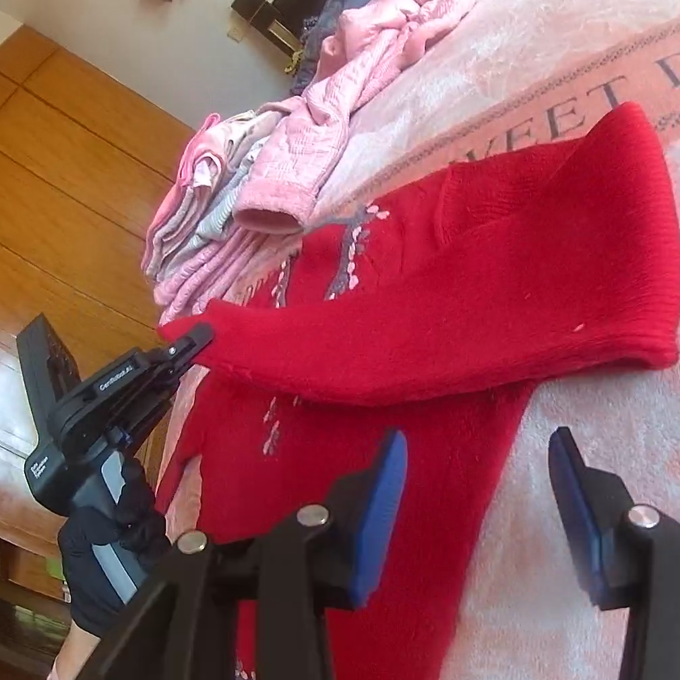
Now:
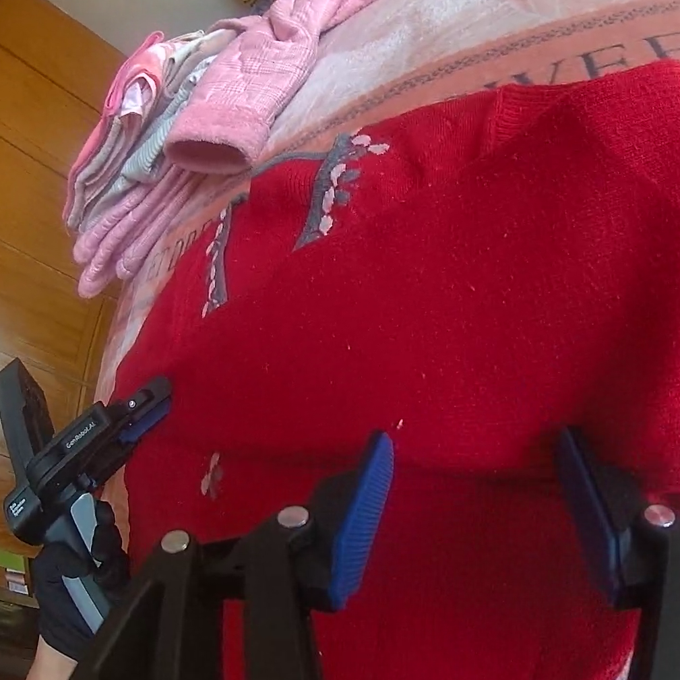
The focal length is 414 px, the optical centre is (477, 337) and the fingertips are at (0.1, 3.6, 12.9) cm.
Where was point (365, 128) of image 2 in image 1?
[376, 200]
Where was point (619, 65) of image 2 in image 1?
[525, 138]
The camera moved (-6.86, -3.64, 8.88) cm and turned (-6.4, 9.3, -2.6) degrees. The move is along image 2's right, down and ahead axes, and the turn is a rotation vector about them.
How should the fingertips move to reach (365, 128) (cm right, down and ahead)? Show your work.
Same point in image 1: (376, 200)
Lens distortion: too large to triangulate
Depth by eye ≈ 21.8 cm
Right of the camera ≈ -6.7 cm
Down from the camera ≈ -12.5 cm
Offset = (right, down, depth) - fingertips = (-6.7, -12.5, 21.8) - (0.1, 3.6, 12.9) = (-6.8, -16.1, 8.9) cm
Would the fingertips close on that exact spot? no
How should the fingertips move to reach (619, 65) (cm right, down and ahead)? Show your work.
Same point in image 1: (525, 138)
Lens distortion: too large to triangulate
Depth by eye ≈ 15.8 cm
Right of the camera ≈ 6.8 cm
Down from the camera ≈ -13.0 cm
Offset = (right, down, depth) - fingertips = (6.8, -13.0, 15.8) - (0.1, 3.6, 12.9) = (6.7, -16.6, 2.9) cm
Would the fingertips close on that exact spot? no
